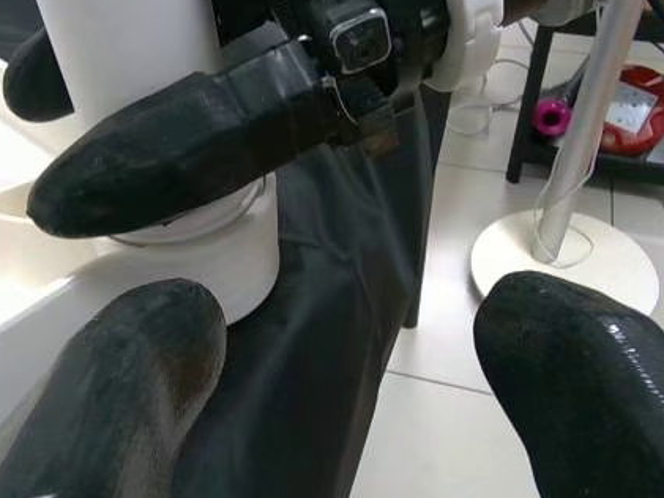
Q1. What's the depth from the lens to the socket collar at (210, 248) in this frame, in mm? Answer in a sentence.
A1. The range from the camera to the socket collar at (210, 248) is 163 millimeters.

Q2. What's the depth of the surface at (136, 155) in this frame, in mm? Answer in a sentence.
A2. The range from the camera to the surface at (136, 155) is 125 millimeters.

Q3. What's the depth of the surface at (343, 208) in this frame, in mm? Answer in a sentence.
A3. The range from the camera to the surface at (343, 208) is 232 millimeters.

